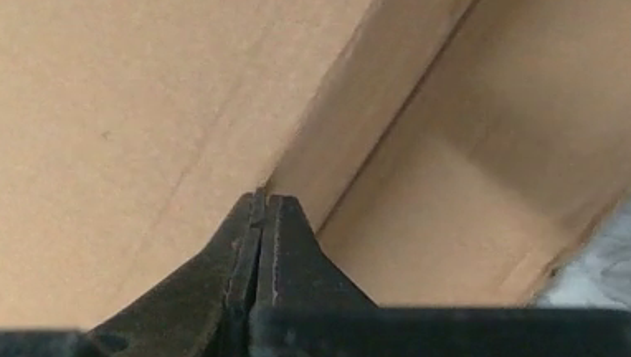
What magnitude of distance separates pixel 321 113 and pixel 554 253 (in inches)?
3.23

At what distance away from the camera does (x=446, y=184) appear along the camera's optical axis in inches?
7.57

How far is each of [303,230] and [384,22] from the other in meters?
0.046

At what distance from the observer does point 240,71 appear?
0.476 feet

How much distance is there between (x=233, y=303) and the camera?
0.089 m

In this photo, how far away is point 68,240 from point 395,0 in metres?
0.097

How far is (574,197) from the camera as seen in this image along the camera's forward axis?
7.22 inches

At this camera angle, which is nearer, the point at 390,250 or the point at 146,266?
the point at 146,266

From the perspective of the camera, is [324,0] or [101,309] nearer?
[324,0]

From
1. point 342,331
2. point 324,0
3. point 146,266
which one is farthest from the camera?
point 146,266

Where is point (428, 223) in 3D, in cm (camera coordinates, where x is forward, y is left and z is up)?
(19.7, -3.0, -1.2)

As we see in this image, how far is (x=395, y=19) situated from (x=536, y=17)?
52 mm

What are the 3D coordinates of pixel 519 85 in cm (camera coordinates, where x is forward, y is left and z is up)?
(18.0, -5.1, 2.4)

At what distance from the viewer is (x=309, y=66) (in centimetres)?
13.9

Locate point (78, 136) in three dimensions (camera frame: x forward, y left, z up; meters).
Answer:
(0.166, 0.056, 0.010)

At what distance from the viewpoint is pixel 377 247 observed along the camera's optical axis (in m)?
0.203

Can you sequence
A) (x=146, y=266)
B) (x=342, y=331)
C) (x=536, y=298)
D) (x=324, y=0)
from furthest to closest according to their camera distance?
(x=536, y=298) → (x=146, y=266) → (x=324, y=0) → (x=342, y=331)

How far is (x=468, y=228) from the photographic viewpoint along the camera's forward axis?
0.194 meters

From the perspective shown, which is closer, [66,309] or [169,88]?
[169,88]

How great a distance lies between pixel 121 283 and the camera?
0.554 ft

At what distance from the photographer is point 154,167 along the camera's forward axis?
15.9cm

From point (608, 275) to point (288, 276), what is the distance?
12.0 centimetres

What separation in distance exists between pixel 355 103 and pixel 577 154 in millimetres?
62
